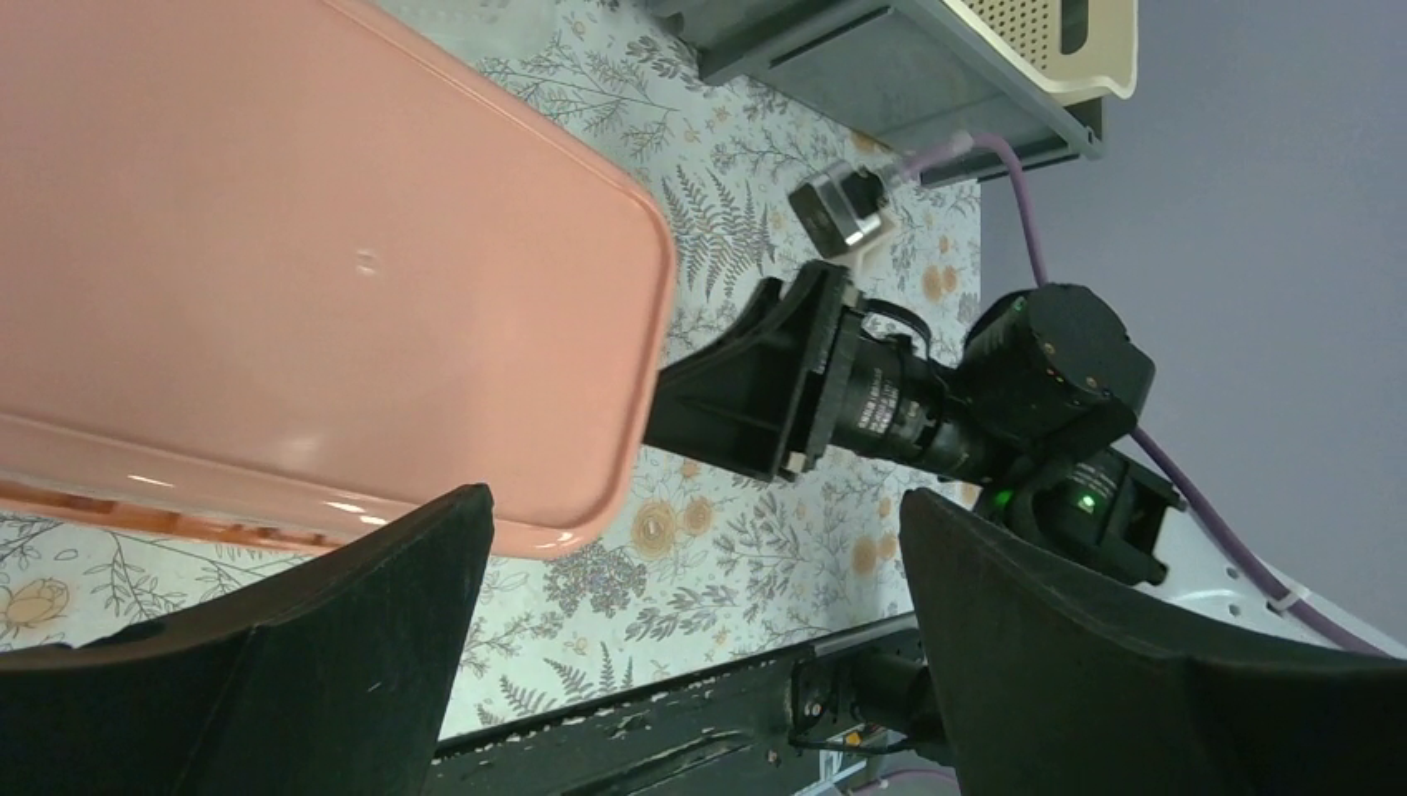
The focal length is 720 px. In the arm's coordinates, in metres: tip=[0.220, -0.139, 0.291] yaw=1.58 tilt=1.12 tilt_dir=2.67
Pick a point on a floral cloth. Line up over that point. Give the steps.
Floral cloth: pixel (735, 567)
Where the gripper would land: (460, 476)
Error right in the image ≈ 0.305 m
Error up in the image ≈ -0.086 m
Image right, in the arm's axes = (cos(yaw), sin(yaw)) = (cos(1.58), sin(1.58)) = (-0.009, 1.000)
Image up, in the arm's axes = (-sin(yaw), cos(yaw)) = (-1.000, -0.009)
Move = error right × image right + error up × image up = 0.305 × (-0.009, 1.000) + (-0.086) × (-1.000, -0.009) = (0.083, 0.306) m
Target = tip + move = (0.220, -0.139) + (0.083, 0.306) = (0.303, 0.167) m
Length of the move = √(0.083² + 0.306²) = 0.317 m
Lined up already (within 0.02 m)? 0.317 ≥ 0.02, so no
